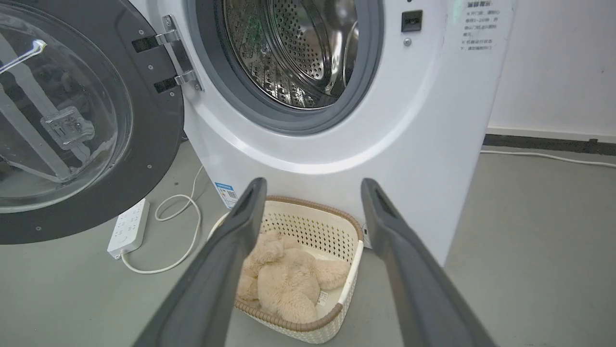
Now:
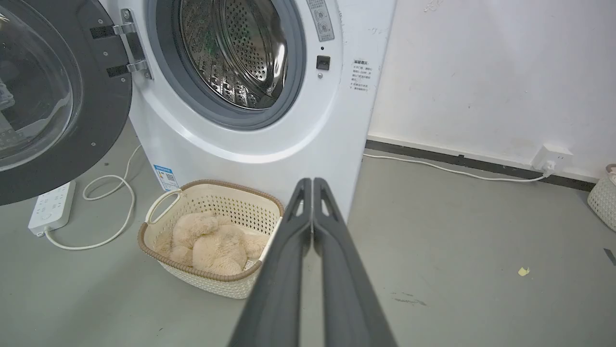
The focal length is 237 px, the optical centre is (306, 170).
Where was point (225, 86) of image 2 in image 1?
[280, 90]
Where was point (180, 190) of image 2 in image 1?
hidden
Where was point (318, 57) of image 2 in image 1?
[404, 14]
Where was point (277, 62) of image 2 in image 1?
[335, 55]
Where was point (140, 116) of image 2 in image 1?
[196, 134]
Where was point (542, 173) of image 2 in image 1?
out of view
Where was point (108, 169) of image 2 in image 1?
[177, 188]
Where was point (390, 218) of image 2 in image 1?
[502, 232]
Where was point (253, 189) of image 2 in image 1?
[321, 205]
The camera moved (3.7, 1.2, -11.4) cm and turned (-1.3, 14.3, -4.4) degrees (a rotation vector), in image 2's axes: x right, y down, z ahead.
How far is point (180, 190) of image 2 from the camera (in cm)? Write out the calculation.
Match in image 1: hidden, so can't triangulate
Depth by eye ≈ 61.0 cm
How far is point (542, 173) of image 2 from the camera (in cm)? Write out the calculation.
Match in image 1: out of view, so can't triangulate
Depth by eye ≈ 89.0 cm
